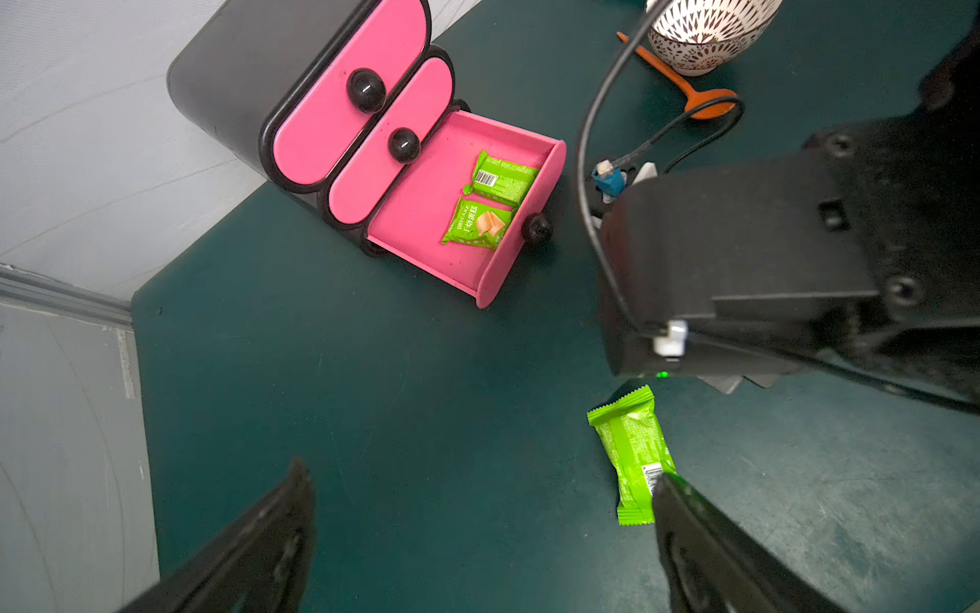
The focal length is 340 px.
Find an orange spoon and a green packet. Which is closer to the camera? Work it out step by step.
Orange spoon: at (695, 96), depth: about 34.0 cm
Green packet: at (624, 422), depth: about 25.6 cm
Depths: 25.6 < 34.0
Answer: green packet
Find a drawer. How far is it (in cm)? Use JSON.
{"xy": [324, 124], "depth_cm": 26.9}
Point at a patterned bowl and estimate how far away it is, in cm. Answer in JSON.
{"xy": [719, 20], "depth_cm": 34.8}
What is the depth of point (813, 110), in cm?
31.1
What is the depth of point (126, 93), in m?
0.379
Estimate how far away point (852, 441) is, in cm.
23.2
